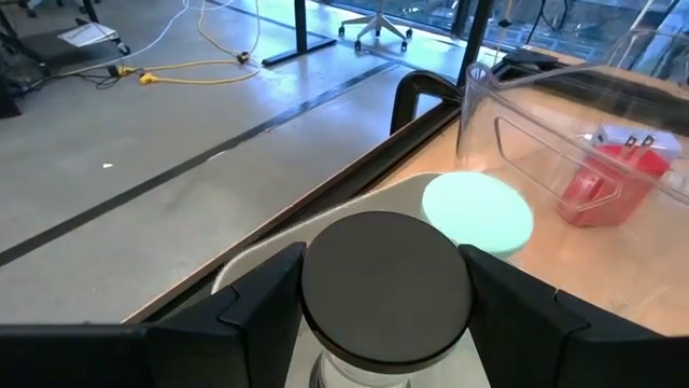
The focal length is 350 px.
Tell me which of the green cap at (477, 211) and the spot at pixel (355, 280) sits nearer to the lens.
The spot at pixel (355, 280).
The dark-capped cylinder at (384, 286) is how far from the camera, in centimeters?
~8.8 cm.
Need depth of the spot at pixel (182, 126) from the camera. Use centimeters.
~186.5 cm.
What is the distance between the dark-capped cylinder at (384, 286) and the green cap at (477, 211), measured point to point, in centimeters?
~6.7 cm.
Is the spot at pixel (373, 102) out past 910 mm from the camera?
Yes.
